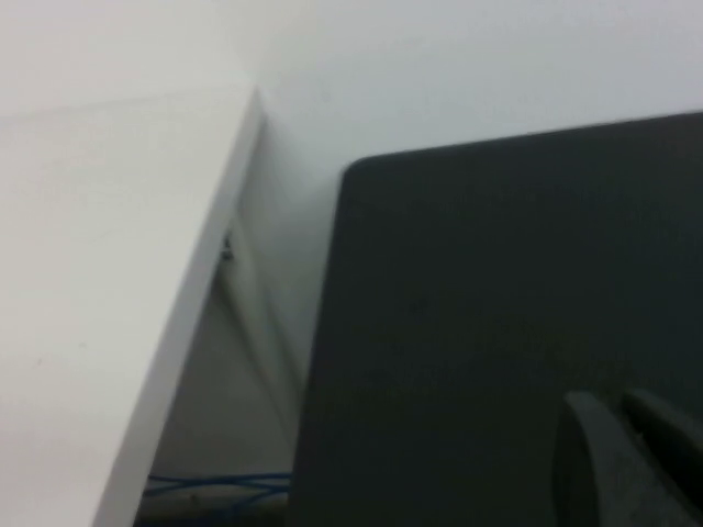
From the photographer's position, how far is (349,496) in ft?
1.224

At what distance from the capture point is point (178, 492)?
1029 millimetres

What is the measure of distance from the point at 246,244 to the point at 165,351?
1.085 ft

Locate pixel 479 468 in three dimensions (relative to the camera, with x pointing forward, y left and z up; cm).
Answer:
(37.3, -7.0, -11.0)

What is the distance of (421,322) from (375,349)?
3.9cm

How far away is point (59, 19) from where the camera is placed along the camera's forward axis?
0.580 m

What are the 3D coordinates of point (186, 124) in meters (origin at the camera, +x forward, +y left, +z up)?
(0.581, 0.145, 0.126)

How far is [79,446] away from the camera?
1.100 ft

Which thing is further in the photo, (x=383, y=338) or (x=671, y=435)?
(x=383, y=338)

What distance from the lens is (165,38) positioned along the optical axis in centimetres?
58.6

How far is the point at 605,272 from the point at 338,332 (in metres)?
0.193

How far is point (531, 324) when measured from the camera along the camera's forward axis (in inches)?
17.65

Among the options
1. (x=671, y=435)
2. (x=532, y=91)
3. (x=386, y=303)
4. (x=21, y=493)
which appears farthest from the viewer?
(x=532, y=91)

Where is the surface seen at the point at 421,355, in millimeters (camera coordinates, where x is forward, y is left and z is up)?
(444, -45, -57)

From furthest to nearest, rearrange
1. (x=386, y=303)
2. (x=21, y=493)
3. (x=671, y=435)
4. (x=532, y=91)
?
(x=532, y=91) → (x=386, y=303) → (x=21, y=493) → (x=671, y=435)

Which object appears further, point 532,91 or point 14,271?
point 532,91

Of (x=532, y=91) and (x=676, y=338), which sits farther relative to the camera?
(x=532, y=91)

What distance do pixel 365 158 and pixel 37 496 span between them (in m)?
0.432

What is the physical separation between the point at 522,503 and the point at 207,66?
1.473 feet

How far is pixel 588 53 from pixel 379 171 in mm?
208

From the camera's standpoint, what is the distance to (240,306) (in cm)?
71.2

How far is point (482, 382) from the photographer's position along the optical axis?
41.7 cm

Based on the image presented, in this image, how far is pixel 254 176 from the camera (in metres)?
0.668
